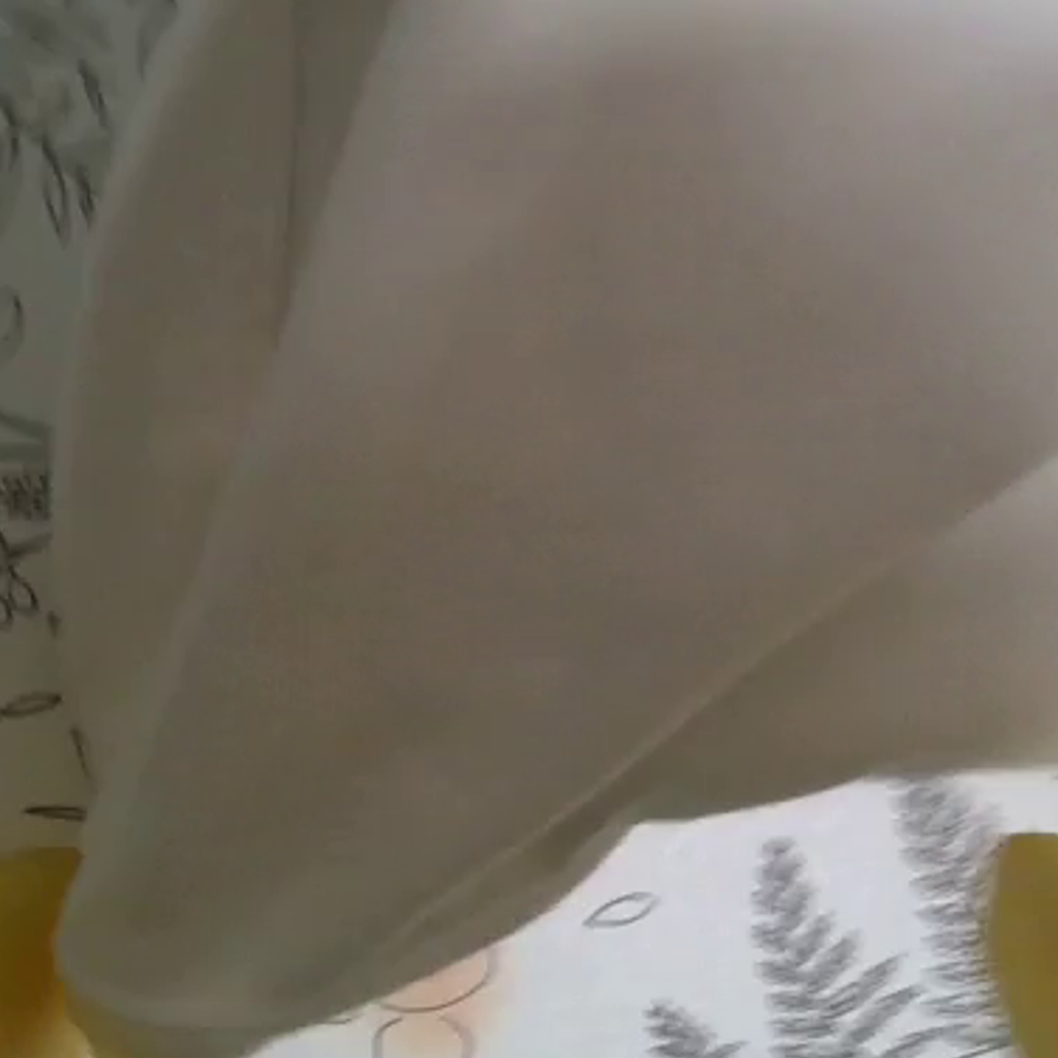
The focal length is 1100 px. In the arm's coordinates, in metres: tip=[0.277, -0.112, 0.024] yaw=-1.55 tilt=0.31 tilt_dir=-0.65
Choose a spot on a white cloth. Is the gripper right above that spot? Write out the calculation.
White cloth: pixel (755, 305)
Spot straight below the gripper: (538, 869)
Error right in the picture ≈ 0.018 m
Error up in the picture ≈ 0.050 m
Picture right, in the arm's axes = (cos(yaw), sin(yaw)) = (cos(-1.55), sin(-1.55)) = (0.021, -1.000)
Picture up, in the arm's axes = (-sin(yaw), cos(yaw)) = (1.000, 0.021)
Move = error right × picture right + error up × picture up = 0.018 × (0.021, -1.000) + 0.050 × (1.000, 0.021) = (0.050, -0.017) m
Goal = tip + move = (0.277, -0.112) + (0.050, -0.017) = (0.327, -0.129) m
Length of the move = √(0.050² + (-0.017)²) = 0.053 m
Lined up (within 0.02 m)? 0.053 ≥ 0.02, so no
